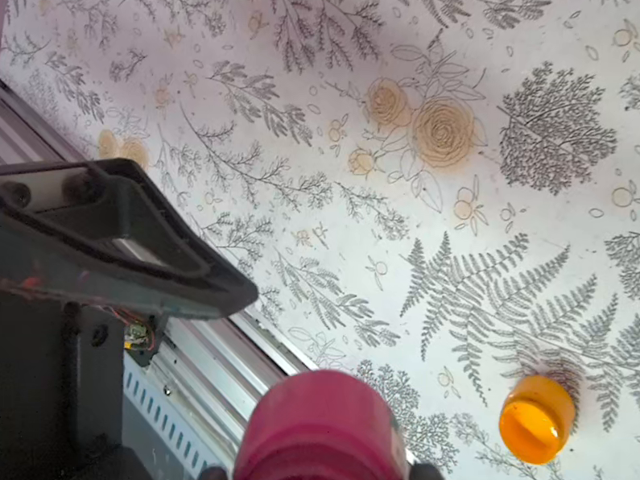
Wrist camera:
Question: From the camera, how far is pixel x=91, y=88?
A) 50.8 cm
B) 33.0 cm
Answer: A)

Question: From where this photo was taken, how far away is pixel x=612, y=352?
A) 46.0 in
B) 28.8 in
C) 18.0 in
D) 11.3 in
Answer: D)

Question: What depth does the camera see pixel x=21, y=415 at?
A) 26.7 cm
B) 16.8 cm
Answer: B)

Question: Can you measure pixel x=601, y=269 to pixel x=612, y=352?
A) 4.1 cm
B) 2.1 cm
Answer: A)

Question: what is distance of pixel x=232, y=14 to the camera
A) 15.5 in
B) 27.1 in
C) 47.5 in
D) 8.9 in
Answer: A)

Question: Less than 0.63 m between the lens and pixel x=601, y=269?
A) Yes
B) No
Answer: A)

